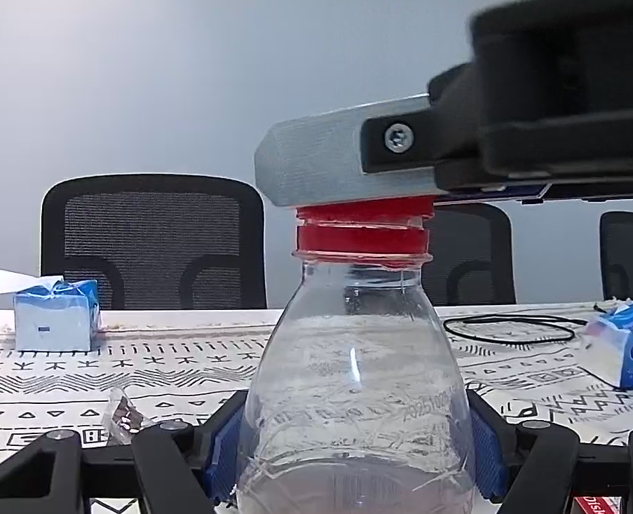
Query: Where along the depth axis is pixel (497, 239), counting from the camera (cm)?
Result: Roughly 127 cm
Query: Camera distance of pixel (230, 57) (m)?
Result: Roughly 1.65 m
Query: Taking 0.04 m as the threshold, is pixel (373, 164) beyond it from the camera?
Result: Yes
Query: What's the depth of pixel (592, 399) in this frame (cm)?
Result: Roughly 47 cm
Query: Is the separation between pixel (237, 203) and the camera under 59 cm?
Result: No
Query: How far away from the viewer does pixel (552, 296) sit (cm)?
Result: Roughly 203 cm
